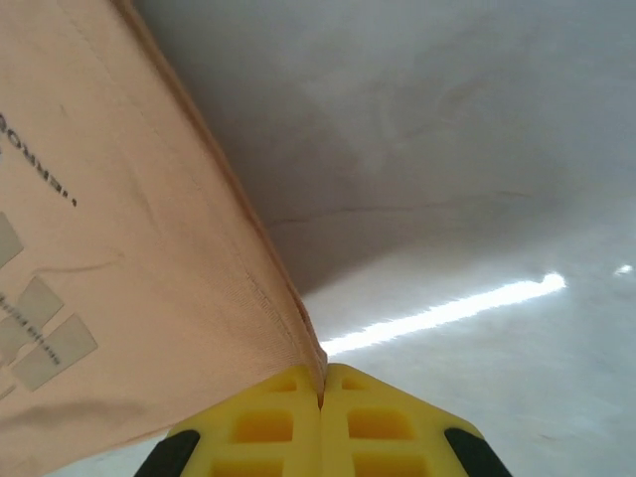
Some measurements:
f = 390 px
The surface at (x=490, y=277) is 0 millimetres above the floor.
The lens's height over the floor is 106 millimetres.
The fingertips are 37 millimetres off the floor.
